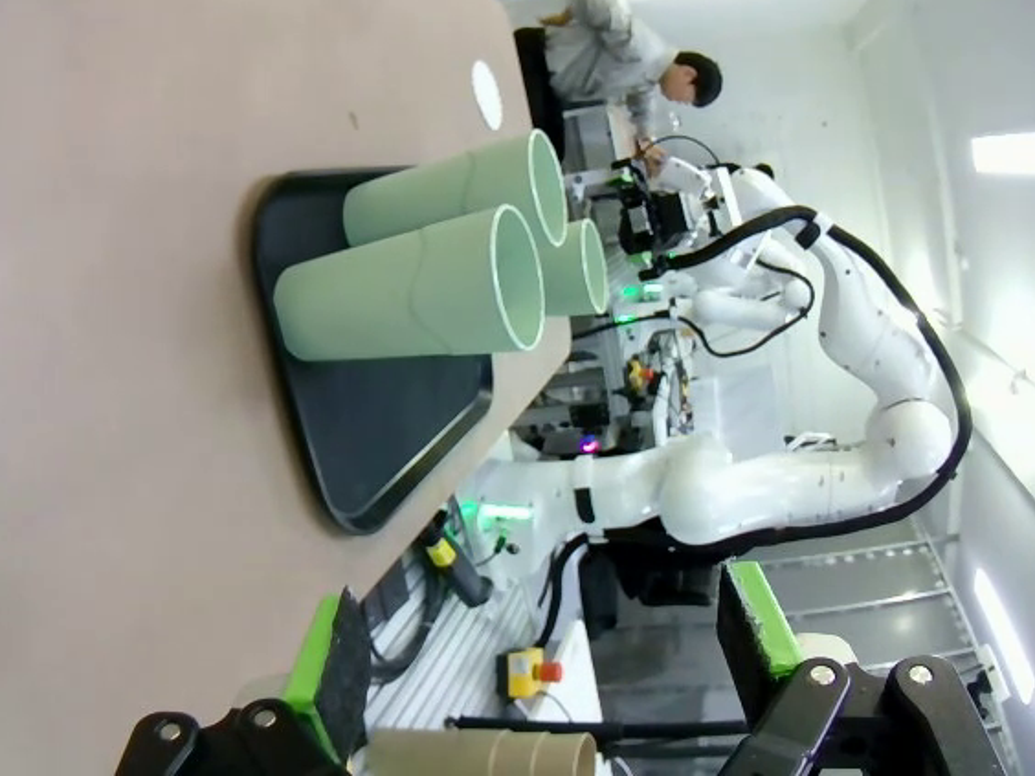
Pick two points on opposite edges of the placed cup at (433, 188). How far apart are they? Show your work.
True span ~ 16.1 cm
Edge pixels: (355, 188), (562, 188)
Span in the image = 562 - 355 = 207 px
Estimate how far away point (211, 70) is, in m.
0.371
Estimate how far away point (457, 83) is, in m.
0.766
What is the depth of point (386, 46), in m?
0.604
